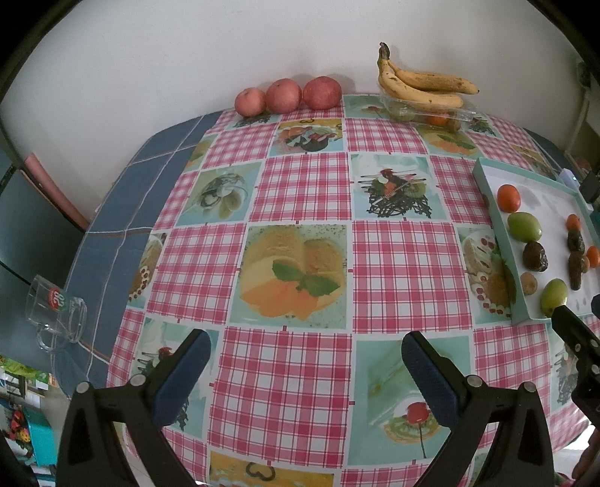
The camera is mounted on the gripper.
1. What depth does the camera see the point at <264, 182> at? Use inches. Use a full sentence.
In this image, the depth of the point at <264, 182> is roughly 11.8 in.
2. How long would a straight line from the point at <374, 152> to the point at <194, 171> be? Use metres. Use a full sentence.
The vector from the point at <374, 152> to the point at <194, 171> has a length of 0.300 m.
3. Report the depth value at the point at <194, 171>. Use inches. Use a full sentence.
The point at <194, 171> sits 13.7 in from the camera.
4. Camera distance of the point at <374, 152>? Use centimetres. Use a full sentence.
From where the picture was taken, the point at <374, 152> is about 29.4 cm away.
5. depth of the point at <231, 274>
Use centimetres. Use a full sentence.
From the lens, the point at <231, 274> is about 24.0 cm away.
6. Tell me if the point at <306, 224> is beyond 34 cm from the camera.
No.
